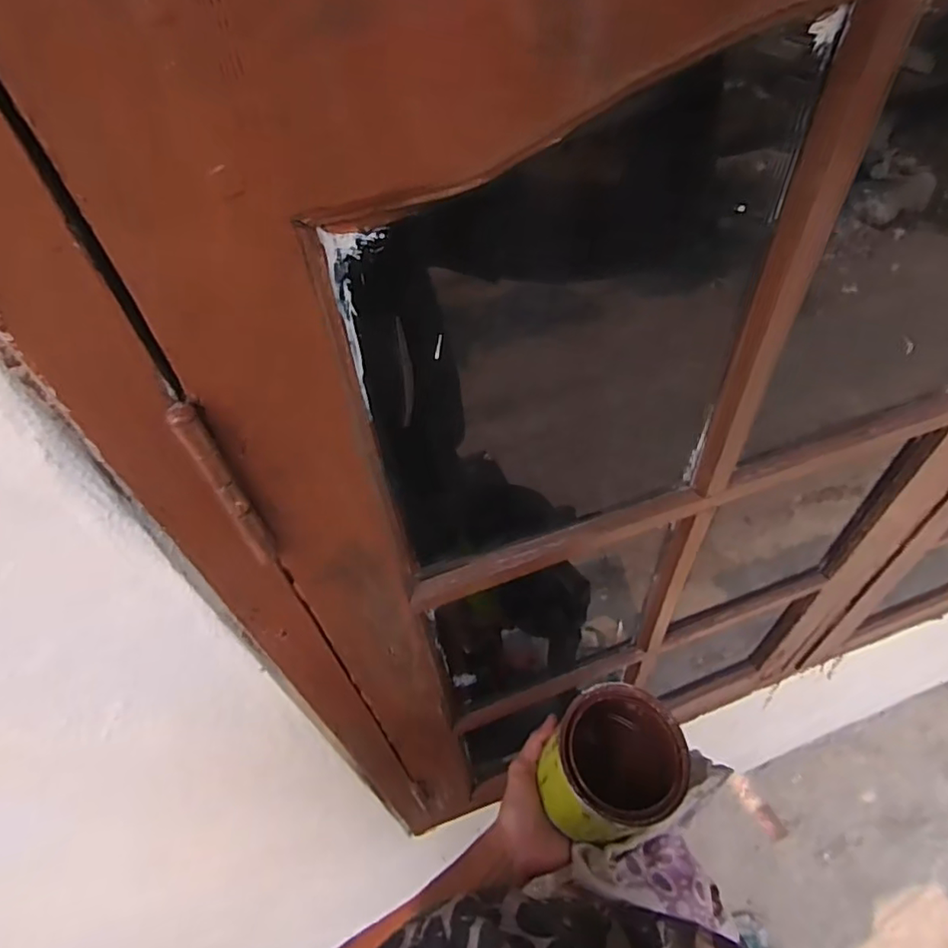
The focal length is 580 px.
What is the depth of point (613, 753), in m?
0.46
